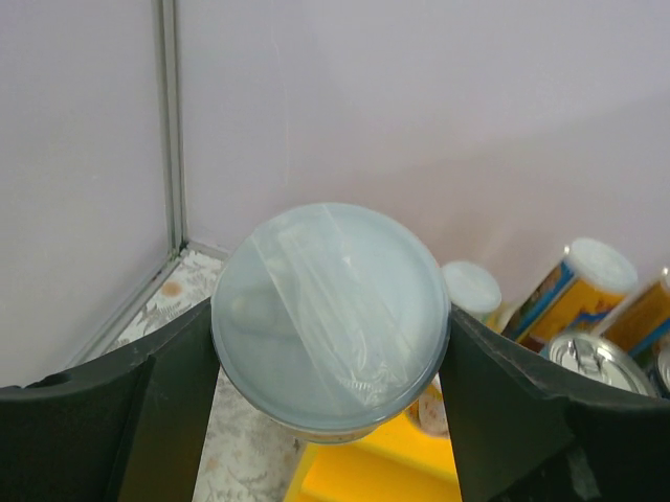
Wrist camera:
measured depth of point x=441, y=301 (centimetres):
12.7
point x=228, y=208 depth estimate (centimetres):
87.2
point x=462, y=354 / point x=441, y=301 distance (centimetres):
2.2
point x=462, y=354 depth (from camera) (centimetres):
10.9
